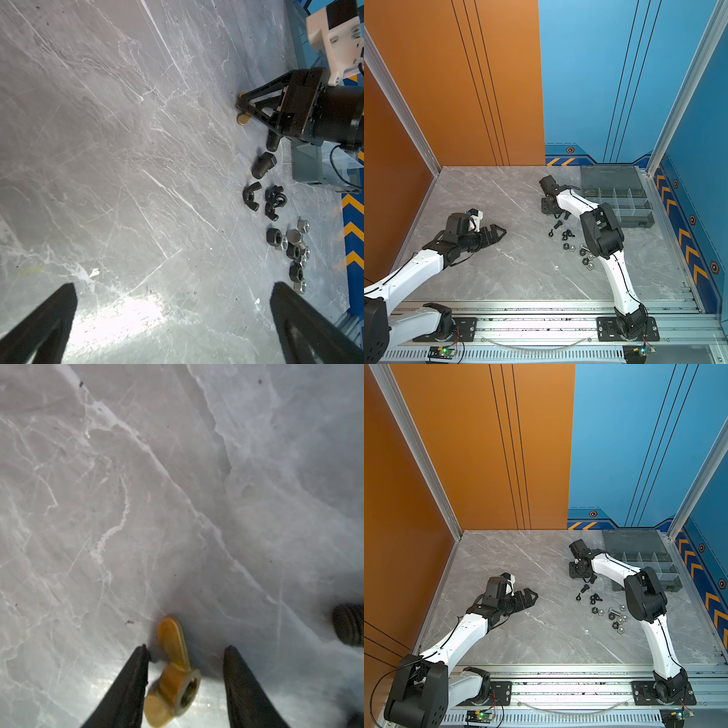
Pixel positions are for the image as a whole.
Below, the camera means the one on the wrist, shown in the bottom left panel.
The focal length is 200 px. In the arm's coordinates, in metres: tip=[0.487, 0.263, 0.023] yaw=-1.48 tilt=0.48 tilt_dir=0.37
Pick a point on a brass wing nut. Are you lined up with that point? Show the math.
Brass wing nut: at (175, 675)
Spot straight below the gripper: (183, 658)
Gap right in the picture ≈ -0.003 m
Gap up in the picture ≈ -0.005 m
Picture right, in the arm's axes = (cos(yaw), sin(yaw)) = (cos(-1.48), sin(-1.48)) = (0.091, -0.996)
Picture up, in the arm's axes = (-sin(yaw), cos(yaw)) = (0.996, 0.091)
Move = gap right · picture right + gap up · picture up = -0.003 · (0.091, -0.996) + (-0.005) · (0.996, 0.091) = (-0.005, 0.003) m
Goal = tip + move = (0.487, 0.263) + (-0.005, 0.003) = (0.482, 0.266) m
Distance to move = √((-0.005)² + 0.003²) = 0.006 m
Lined up (within 0.02 m)? 0.006 < 0.02, so yes
